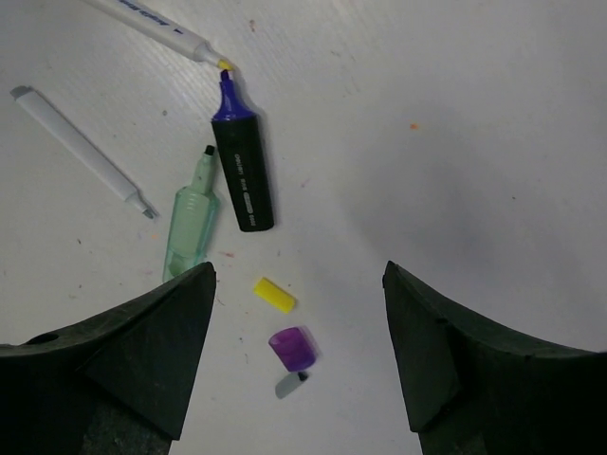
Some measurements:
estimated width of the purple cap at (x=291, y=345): 2.6 cm
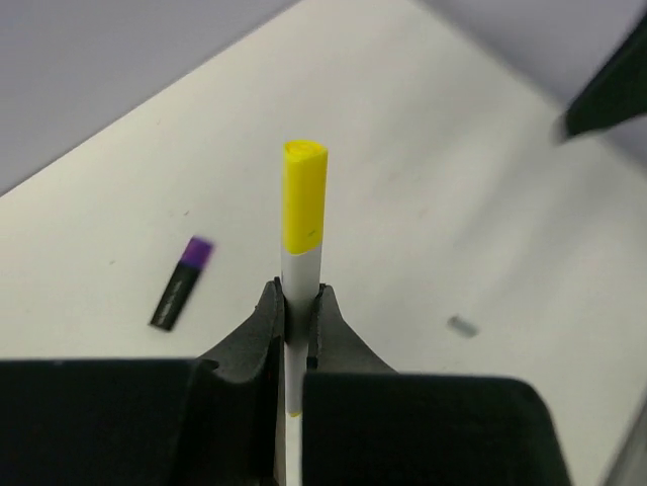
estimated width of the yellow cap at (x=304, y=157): 1.0 cm
